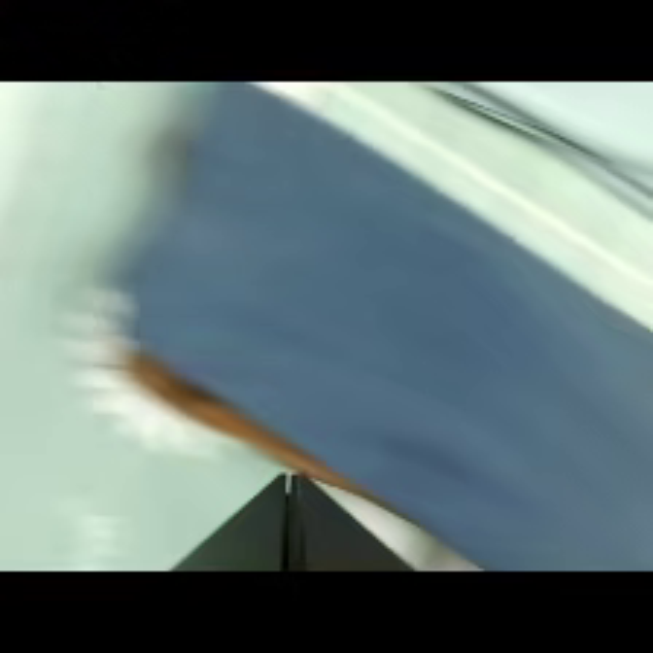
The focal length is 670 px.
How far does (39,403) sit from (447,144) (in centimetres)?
34.8

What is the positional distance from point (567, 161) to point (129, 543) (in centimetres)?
41.3

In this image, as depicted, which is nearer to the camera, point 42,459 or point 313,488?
point 313,488

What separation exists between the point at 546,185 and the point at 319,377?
0.653ft

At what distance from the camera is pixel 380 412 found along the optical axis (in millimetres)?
452

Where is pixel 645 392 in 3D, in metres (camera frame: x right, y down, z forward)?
(0.235, 0.019, 0.434)

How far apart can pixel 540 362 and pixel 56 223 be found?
0.350 m

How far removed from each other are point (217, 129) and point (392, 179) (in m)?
0.123

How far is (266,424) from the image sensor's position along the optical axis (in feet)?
1.533

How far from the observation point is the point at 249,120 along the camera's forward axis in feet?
1.472

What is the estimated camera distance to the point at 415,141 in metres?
0.451

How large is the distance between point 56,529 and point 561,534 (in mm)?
367

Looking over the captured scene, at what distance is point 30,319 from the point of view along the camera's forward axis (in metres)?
0.490

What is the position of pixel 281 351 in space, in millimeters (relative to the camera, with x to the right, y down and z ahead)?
(-2, -8, 457)

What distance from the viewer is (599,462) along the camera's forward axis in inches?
17.51

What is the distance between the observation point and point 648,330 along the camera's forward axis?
0.437m

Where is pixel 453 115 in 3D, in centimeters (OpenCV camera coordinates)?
(11.3, -16.6, 44.7)

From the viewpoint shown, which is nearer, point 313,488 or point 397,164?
point 313,488

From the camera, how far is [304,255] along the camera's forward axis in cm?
44.6

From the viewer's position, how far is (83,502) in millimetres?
511

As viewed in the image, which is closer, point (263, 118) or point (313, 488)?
point (313, 488)
